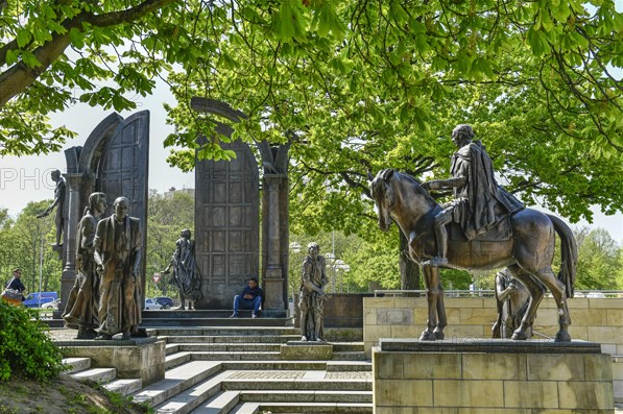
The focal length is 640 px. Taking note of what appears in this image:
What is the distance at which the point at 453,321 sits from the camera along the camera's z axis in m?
14.4

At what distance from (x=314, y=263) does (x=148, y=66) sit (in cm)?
720

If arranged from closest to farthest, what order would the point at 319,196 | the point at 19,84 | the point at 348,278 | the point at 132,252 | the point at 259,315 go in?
the point at 19,84 < the point at 132,252 < the point at 259,315 < the point at 319,196 < the point at 348,278

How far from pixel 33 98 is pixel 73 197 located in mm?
12150

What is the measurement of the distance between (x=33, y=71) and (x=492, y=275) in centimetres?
4192

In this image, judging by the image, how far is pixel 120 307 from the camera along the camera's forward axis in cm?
995

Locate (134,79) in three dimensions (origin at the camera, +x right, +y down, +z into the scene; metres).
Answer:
(-2.15, -1.55, 7.74)

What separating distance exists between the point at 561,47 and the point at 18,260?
174ft

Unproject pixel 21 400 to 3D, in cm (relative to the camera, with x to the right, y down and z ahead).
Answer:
(-264, 177, 580)

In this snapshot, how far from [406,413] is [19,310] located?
176 inches

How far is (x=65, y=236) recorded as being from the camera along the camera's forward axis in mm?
20853

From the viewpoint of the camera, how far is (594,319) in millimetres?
13583

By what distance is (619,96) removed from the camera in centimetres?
636

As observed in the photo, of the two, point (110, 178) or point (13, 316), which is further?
point (110, 178)

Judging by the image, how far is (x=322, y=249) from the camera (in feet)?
191

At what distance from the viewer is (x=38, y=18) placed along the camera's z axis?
585 centimetres

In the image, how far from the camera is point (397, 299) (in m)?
14.8

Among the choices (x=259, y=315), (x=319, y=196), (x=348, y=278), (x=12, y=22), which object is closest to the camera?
(x=12, y=22)

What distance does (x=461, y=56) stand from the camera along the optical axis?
5.81m

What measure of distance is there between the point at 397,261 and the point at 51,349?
33.3 m

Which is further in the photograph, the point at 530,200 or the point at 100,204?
the point at 530,200

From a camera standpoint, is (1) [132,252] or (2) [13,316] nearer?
(2) [13,316]

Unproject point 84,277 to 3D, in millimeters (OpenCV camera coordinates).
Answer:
(-3703, 1155, 10372)
